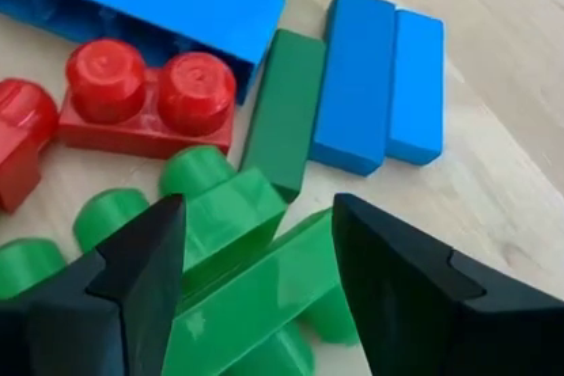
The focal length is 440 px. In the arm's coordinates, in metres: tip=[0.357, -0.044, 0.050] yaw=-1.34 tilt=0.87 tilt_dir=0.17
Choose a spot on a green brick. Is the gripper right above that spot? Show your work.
Green brick: at (234, 274)
Where the gripper would land: (245, 243)
Gap right in the image: about -0.003 m
Gap up in the image: about -0.009 m
Image right, in the arm's axes = (cos(yaw), sin(yaw)) = (cos(-1.34), sin(-1.34)) = (0.229, -0.973)
Image up, in the arm's axes = (-sin(yaw), cos(yaw)) = (0.973, 0.229)
Move = gap right * image right + gap up * image up = -0.003 * (0.229, -0.973) + (-0.009) * (0.973, 0.229) = (-0.009, 0.001) m
Goal = tip + move = (0.357, -0.044) + (-0.009, 0.001) = (0.348, -0.043) m
Distance to move = sqrt((-0.009)^2 + 0.001^2) = 0.009 m
Lined up (within 0.02 m)? 0.009 < 0.02, so yes
